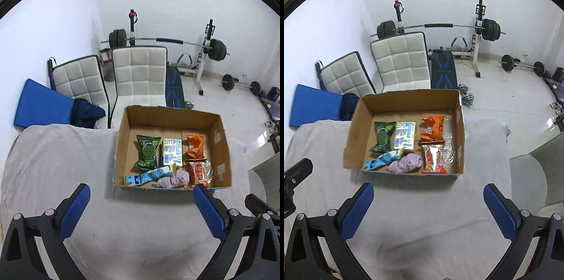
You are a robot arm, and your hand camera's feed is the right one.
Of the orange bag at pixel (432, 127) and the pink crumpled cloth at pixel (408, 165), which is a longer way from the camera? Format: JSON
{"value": "orange bag"}

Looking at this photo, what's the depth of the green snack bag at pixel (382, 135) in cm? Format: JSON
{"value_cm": 41}

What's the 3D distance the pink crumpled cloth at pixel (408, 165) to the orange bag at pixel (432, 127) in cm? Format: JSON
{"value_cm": 15}

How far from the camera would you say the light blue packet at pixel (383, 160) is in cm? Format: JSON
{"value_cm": 39}

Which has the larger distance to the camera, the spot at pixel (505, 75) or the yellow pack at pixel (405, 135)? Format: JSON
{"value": "spot at pixel (505, 75)"}

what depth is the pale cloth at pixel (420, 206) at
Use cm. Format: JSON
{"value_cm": 35}

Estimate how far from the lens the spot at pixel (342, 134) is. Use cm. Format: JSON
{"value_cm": 49}

